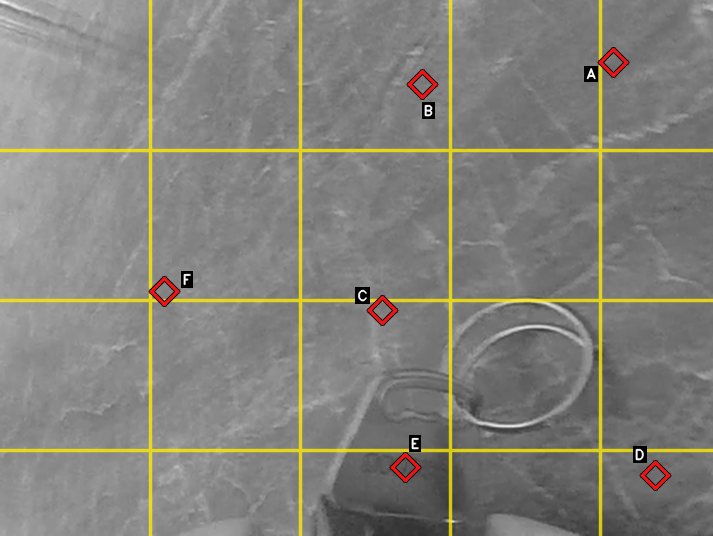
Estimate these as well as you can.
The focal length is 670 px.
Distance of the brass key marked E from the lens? 104 mm
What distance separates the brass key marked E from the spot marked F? 139 mm
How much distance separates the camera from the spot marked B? 135 mm
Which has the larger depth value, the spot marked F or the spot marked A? the spot marked F
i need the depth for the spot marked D 85 mm
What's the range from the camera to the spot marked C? 134 mm
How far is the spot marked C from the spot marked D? 63 mm
